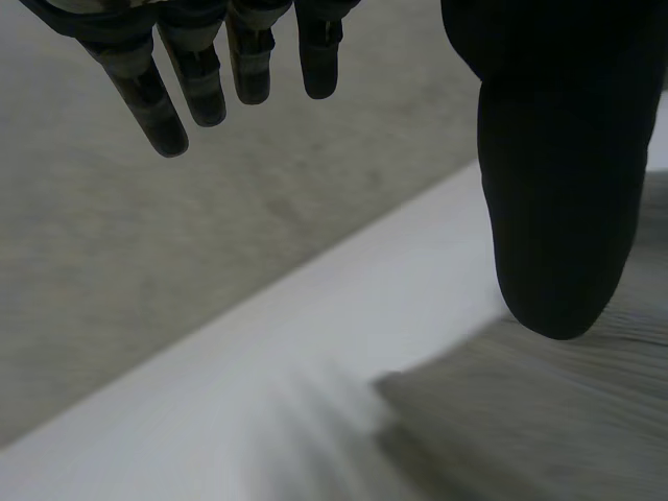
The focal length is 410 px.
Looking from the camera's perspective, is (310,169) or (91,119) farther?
(310,169)

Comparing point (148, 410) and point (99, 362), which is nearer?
point (148, 410)

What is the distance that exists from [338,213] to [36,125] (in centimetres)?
45.4

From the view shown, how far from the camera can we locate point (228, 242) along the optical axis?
0.651 m

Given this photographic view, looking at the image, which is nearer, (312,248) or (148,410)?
(148,410)

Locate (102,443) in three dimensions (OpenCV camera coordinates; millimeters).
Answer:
(-258, 210, 450)

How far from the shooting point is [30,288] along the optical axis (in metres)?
0.551

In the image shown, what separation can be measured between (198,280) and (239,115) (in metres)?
0.266

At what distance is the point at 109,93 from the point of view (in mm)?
564

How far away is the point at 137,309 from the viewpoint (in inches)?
23.89

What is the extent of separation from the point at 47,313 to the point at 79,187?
180 millimetres

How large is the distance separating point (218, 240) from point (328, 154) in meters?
0.235

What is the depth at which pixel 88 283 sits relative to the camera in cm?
57.7

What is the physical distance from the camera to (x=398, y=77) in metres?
0.746

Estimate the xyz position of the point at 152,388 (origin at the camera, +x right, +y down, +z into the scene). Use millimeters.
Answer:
(-232, 172, 518)

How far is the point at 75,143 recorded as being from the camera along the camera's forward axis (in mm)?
554

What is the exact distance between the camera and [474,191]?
0.672 m

